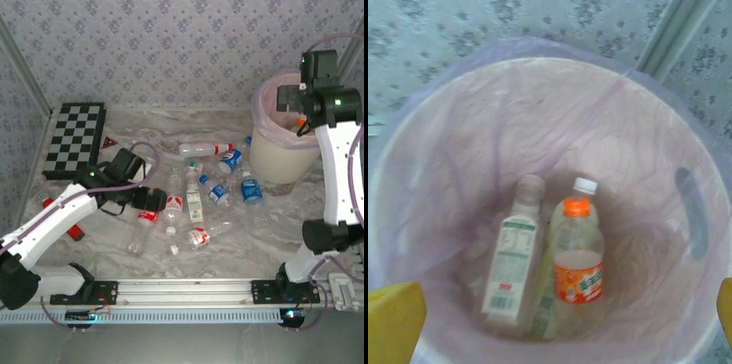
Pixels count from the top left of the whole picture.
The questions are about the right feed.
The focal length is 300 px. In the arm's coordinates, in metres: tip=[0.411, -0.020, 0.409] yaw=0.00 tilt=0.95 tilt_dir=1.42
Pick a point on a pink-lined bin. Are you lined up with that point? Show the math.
Pink-lined bin: pixel (553, 83)
Where the gripper would land if it went straight down: (524, 329)
Gap right in the picture ≈ 0.007 m
Gap up in the picture ≈ 0.204 m
Picture right, in the arm's axes = (cos(yaw), sin(yaw)) = (cos(0.00), sin(0.00)) = (1.000, 0.000)
Picture up, in the arm's axes = (-sin(yaw), cos(yaw)) = (0.000, 1.000)
Move = gap right · picture right + gap up · picture up = 0.007 · (1.000, 0.000) + 0.204 · (0.000, 1.000) = (0.007, 0.204) m
New position = tip + move = (0.411, -0.020) + (0.007, 0.204) = (0.418, 0.184) m
Distance to move = √(0.007² + 0.204²) = 0.204 m
Lined up (within 0.02 m)? 0.204 ≥ 0.02, so no
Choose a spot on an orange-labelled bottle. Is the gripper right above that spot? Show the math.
Orange-labelled bottle: pixel (577, 266)
Where the gripper would land if it went straight down: (524, 329)
Gap right in the picture ≈ 0.052 m
Gap up in the picture ≈ 0.060 m
Picture right, in the arm's axes = (cos(yaw), sin(yaw)) = (cos(0.00), sin(0.00)) = (1.000, 0.000)
Picture up, in the arm's axes = (-sin(yaw), cos(yaw)) = (0.000, 1.000)
Move = gap right · picture right + gap up · picture up = 0.052 · (1.000, 0.000) + 0.060 · (0.000, 1.000) = (0.052, 0.060) m
New position = tip + move = (0.411, -0.020) + (0.052, 0.060) = (0.463, 0.040) m
Distance to move = √(0.052² + 0.060²) = 0.079 m
Lined up (within 0.02 m)? 0.079 ≥ 0.02, so no
